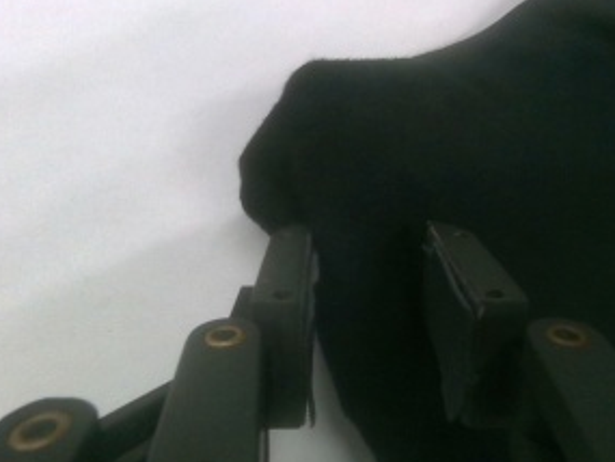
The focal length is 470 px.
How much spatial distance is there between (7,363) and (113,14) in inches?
4.10

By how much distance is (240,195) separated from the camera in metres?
0.12

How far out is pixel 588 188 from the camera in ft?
0.45

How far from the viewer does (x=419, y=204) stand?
4.46 inches

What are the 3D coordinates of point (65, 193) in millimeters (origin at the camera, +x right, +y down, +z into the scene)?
(-62, -10, 122)

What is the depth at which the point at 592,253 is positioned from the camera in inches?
4.95

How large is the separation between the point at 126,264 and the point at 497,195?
9.8 cm

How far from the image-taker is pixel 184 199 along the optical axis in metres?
0.13

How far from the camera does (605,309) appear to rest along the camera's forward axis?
4.61 inches

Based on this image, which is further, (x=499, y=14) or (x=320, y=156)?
(x=499, y=14)

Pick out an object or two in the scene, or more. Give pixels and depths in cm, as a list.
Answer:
- dark fabric (557, 158): 13.8 cm

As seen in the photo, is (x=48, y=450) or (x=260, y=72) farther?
(x=260, y=72)

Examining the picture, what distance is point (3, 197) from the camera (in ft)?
0.39

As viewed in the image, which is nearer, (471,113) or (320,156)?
(320,156)

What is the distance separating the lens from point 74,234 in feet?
0.39

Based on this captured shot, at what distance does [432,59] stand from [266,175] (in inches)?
2.91

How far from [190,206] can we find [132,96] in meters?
0.04

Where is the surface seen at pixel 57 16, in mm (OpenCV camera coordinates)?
(-75, -64, 142)
